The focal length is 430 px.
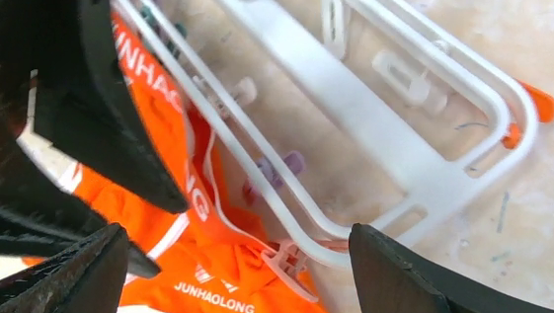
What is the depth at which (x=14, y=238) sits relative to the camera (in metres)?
0.152

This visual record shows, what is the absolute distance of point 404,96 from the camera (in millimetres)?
287

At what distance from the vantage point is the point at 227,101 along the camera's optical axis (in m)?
0.238

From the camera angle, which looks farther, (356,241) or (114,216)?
(114,216)

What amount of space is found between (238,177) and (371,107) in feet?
0.385

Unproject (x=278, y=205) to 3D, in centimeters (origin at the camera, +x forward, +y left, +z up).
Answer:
(20.4, -0.1, -2.4)

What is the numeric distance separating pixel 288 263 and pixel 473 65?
5.69 inches

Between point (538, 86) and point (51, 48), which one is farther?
point (538, 86)

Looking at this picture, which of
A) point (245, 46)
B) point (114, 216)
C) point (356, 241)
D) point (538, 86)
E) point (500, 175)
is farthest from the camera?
point (245, 46)

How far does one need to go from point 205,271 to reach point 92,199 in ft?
0.349

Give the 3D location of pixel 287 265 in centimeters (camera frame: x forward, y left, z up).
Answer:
(23.2, -0.6, -5.9)

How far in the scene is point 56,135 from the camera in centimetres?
17.6

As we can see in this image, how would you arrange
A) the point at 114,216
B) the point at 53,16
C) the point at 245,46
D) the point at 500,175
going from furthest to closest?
the point at 245,46 → the point at 114,216 → the point at 500,175 → the point at 53,16

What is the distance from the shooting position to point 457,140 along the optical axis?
0.271m

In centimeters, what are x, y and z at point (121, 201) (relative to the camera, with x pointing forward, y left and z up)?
(30.6, 11.4, -3.3)

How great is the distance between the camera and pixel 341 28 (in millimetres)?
299

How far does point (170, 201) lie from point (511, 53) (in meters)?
0.226

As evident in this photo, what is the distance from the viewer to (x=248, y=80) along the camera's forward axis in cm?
31.9

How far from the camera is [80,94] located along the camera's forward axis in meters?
0.146

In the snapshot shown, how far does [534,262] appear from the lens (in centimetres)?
24.4

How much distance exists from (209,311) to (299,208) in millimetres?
122

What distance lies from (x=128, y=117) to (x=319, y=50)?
124 mm

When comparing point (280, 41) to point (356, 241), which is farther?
point (280, 41)
